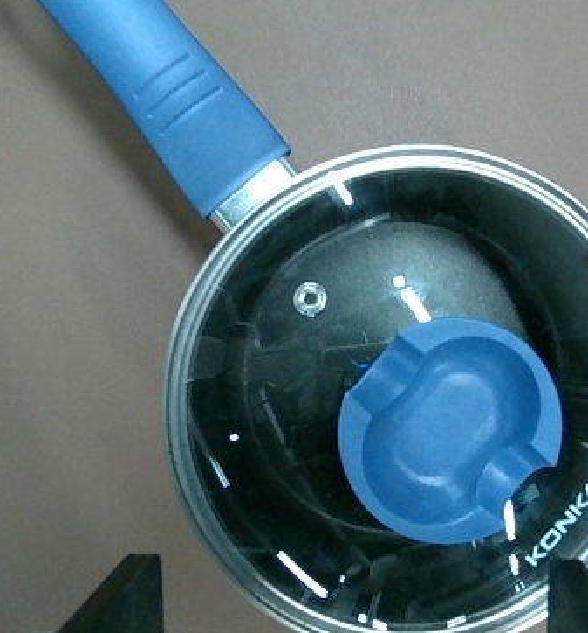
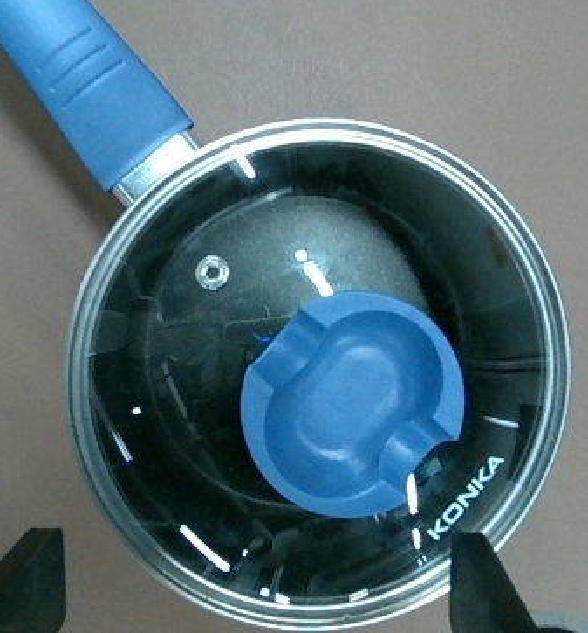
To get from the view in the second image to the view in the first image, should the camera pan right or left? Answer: left
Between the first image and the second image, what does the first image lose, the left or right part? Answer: right
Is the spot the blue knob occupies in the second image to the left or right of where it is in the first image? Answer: left
